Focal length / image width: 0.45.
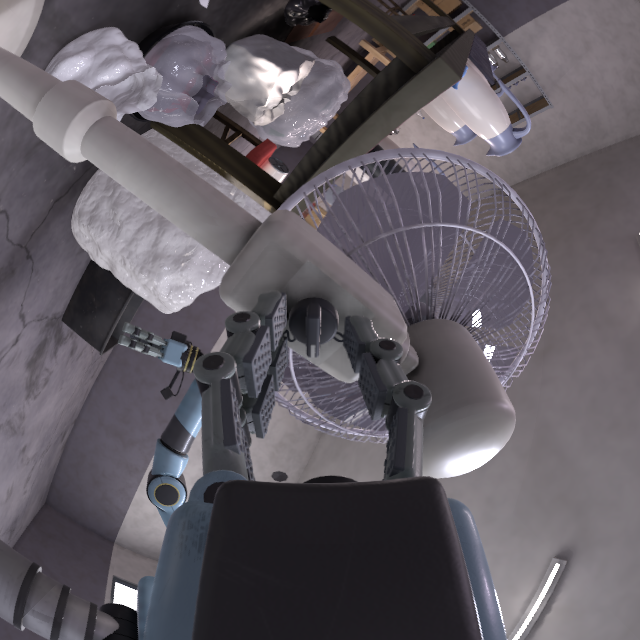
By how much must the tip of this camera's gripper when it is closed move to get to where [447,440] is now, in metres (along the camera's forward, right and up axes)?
(0.023, 0.089, -0.072)

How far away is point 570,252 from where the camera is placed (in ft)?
6.182

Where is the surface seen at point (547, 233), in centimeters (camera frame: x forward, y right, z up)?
(222.7, 238.2, 90.6)

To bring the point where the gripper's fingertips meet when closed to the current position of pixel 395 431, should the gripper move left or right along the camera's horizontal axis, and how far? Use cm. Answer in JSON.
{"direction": "right", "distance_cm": 2.7}

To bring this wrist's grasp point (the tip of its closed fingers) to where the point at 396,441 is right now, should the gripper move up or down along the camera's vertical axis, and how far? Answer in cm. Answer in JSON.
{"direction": "down", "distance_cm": 2.8}

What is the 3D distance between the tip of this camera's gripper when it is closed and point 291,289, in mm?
29

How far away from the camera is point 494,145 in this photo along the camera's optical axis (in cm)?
60.0

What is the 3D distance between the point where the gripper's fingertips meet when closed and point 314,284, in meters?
0.028

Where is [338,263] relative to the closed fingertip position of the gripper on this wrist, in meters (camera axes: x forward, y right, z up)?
(0.012, 0.013, 0.041)

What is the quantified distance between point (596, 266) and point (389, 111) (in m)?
2.495

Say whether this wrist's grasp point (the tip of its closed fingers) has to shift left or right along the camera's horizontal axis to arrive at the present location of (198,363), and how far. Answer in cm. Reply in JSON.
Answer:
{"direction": "left", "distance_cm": 3.8}

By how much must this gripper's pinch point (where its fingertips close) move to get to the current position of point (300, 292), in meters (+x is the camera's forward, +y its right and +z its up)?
(0.007, -0.008, 0.024)

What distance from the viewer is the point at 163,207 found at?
0.455 feet

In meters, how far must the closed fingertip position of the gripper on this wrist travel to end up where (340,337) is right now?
0.027

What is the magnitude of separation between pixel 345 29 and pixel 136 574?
5.466 m

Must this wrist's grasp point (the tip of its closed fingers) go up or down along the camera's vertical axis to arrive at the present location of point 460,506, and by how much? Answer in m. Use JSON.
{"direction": "down", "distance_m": 0.030}

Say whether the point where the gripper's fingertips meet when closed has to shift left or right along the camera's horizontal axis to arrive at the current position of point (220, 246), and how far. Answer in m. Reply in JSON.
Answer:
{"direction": "left", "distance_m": 0.054}

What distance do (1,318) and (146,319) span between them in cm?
229.5

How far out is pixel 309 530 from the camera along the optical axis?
0.027m

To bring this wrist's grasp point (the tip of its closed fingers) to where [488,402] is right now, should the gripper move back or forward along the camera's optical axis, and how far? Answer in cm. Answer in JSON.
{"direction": "forward", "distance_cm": 2.0}
